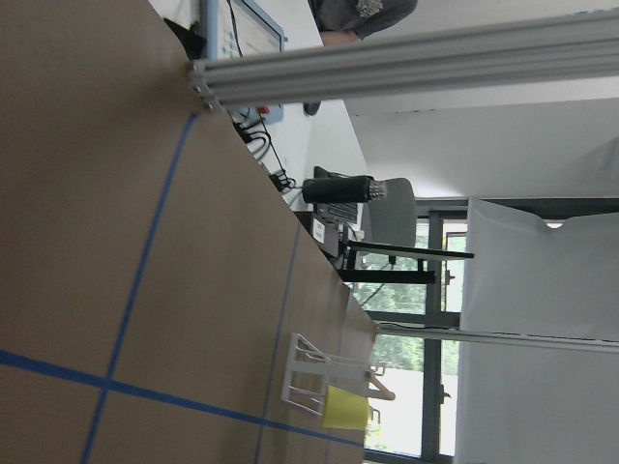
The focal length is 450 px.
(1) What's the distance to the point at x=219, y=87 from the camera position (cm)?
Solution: The depth is 59 centimeters.
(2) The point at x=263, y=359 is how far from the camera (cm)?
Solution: Estimated at 80 centimeters.
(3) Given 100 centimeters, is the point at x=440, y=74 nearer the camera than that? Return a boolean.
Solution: True
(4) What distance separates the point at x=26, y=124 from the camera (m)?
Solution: That's 0.38 meters.
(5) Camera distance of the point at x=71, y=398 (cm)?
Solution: Maybe 43 centimeters.
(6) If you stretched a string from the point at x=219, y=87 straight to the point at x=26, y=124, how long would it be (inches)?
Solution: That's roughly 10 inches.
